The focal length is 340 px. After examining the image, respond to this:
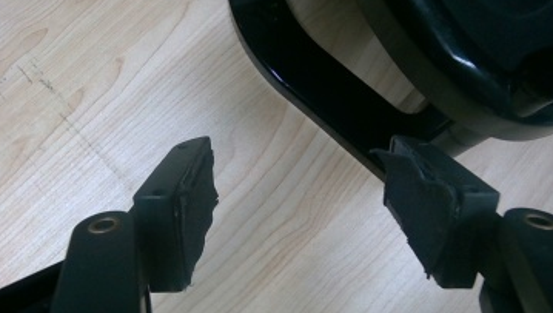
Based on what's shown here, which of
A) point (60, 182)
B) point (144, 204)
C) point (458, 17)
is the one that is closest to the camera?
point (144, 204)

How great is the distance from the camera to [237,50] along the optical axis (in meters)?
0.240

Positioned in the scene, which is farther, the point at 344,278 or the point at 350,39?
the point at 350,39

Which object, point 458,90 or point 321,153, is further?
point 321,153

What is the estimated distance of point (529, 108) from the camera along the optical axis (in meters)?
0.105

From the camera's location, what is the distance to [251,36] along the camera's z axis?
0.231 metres

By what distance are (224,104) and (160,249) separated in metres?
0.160

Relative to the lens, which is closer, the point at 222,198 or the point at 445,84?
the point at 445,84

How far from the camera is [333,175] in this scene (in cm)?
21.3

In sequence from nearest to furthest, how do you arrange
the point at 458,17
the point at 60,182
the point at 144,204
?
the point at 144,204 < the point at 458,17 < the point at 60,182

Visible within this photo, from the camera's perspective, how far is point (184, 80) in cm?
23.3

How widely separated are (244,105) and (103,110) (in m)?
0.095

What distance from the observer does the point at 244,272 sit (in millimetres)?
196

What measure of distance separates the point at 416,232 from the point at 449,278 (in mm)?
14

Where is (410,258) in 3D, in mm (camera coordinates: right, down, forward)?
(81, 61, 198)

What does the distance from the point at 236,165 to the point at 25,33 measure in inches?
7.25

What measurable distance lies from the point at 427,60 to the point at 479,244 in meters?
0.058

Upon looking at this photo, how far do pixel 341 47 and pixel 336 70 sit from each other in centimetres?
2.6

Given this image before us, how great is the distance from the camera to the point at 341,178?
213mm

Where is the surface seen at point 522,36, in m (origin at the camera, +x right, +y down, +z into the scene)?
(0.084, -0.041, 0.114)

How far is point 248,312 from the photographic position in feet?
0.621

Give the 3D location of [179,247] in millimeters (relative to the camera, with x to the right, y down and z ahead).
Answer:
(-23, 22, 79)

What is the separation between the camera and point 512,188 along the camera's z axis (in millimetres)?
211
